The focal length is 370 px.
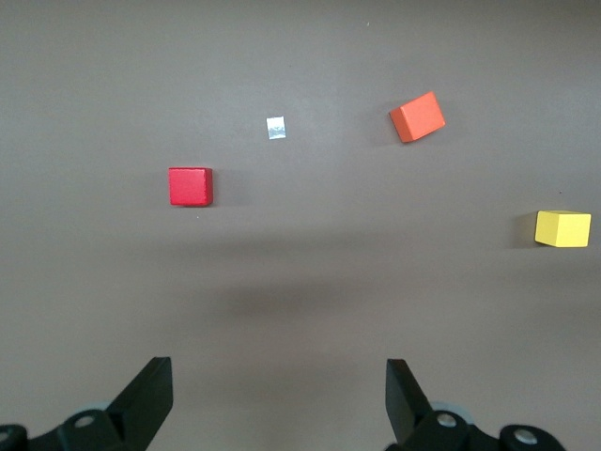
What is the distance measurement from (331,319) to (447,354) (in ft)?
0.676

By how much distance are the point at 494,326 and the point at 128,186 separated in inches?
24.26

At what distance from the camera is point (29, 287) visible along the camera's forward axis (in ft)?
1.759

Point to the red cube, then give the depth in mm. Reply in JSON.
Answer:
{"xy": [190, 186], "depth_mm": 492}

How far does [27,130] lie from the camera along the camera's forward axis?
49.7cm

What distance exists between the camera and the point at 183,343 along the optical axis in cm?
56.7

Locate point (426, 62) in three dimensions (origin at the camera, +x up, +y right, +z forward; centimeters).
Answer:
(23.9, 17.7, 51.8)

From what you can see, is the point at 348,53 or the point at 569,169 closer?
the point at 348,53

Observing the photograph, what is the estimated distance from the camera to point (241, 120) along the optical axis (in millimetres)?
516

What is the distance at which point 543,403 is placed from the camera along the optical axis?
63.2 cm

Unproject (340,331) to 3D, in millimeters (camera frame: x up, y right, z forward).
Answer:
(-162, 59, 581)

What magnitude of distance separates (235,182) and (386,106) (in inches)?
9.67

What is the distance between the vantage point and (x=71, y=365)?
0.561 m

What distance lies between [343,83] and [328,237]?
0.735ft

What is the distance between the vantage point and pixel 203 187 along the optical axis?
0.493 meters

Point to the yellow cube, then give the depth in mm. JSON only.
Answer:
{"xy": [562, 227], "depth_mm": 532}

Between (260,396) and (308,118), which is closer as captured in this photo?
(308,118)

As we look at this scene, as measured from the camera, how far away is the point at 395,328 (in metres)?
0.587
